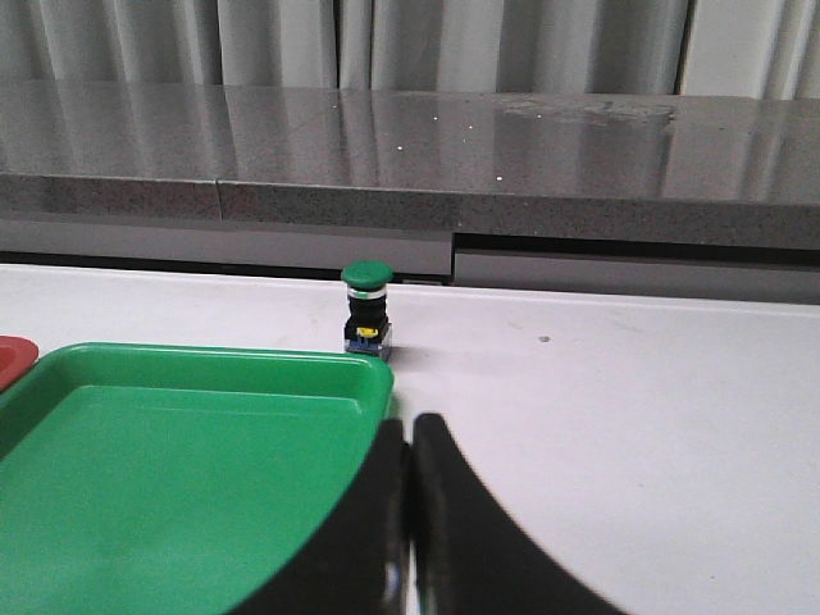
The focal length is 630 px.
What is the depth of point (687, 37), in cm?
104.7
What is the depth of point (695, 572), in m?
0.311
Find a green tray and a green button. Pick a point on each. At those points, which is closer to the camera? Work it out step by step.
Green tray: at (169, 474), depth ≈ 37.4 cm
Green button: at (363, 274), depth ≈ 45.5 cm
Compare the depths: 37.4 < 45.5
Closer to the camera: green tray
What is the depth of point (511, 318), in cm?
54.9
